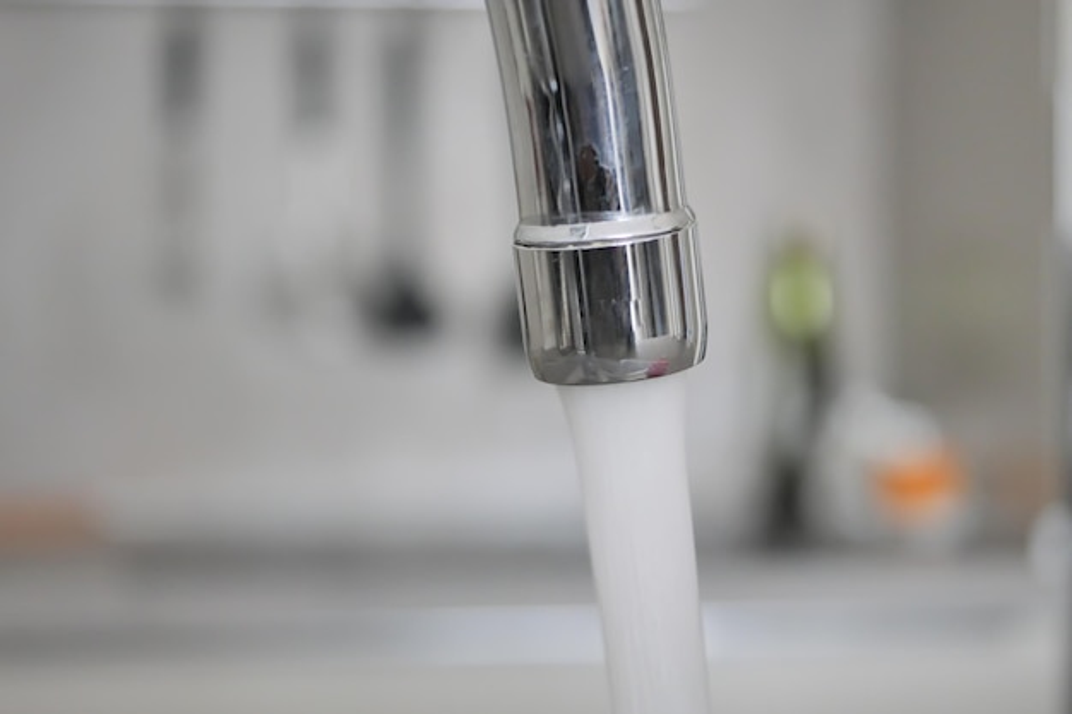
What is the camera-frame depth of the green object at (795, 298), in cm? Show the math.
Opposite edges: (800, 239), (799, 343)
Real span across the line of sight ~ 6.4 cm
Span in the image = sqrt((800 - 799)**2 + (343 - 239)**2) = 104 px
Focal length ~ 2650 px
Distance = focal length * real span / span in the image = 2650 * 6.4 / 104 = 163.1 cm
